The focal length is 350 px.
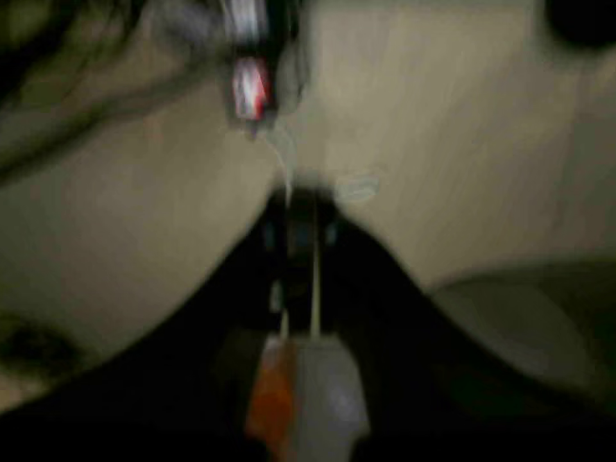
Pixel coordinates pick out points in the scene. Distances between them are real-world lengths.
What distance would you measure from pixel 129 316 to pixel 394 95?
32.1 cm

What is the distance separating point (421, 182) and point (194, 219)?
0.179 m

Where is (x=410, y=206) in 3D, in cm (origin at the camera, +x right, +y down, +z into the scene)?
(7.9, -1.9, 27.1)

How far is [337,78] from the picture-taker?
0.707ft

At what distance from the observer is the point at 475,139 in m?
0.237

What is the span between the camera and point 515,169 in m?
0.249

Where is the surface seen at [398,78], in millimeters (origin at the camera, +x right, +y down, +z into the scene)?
(55, -93, 215)

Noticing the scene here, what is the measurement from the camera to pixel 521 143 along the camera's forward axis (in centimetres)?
23.7

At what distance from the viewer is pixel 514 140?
23.6 cm

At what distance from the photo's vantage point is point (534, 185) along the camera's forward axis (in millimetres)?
256

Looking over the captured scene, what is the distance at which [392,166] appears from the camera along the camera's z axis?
251 mm

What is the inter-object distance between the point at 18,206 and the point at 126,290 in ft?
0.363

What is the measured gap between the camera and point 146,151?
9.78 inches

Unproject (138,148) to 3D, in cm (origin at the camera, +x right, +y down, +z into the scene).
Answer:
(-11.9, -5.8, 24.7)

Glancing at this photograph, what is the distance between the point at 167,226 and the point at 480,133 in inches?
9.61

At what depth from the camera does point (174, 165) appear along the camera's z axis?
0.837 feet
